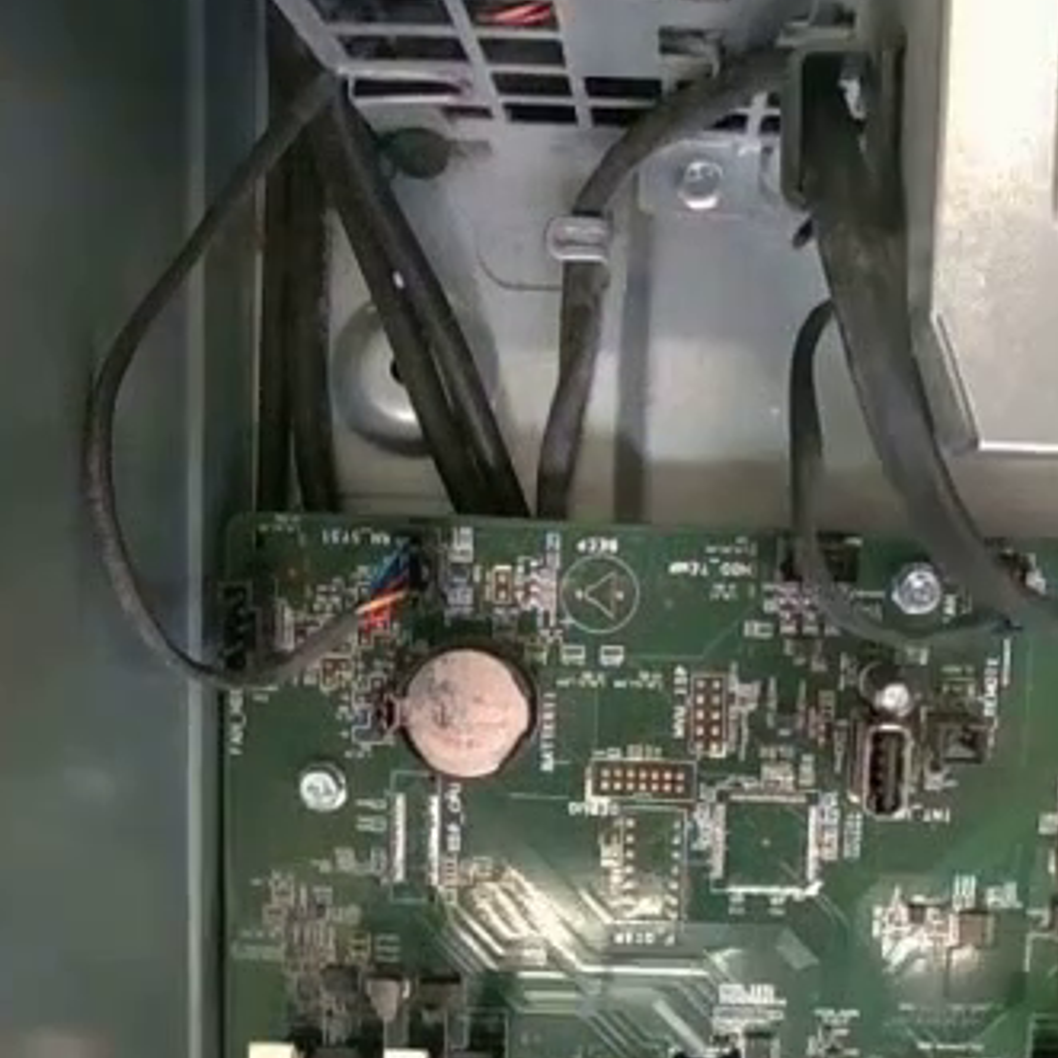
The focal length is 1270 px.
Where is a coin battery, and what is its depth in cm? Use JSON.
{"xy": [458, 704], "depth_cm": 19.9}
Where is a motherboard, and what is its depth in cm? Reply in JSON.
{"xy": [615, 918], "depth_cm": 20.9}
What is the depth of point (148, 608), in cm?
16.8
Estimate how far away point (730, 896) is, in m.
0.21
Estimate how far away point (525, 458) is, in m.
0.22
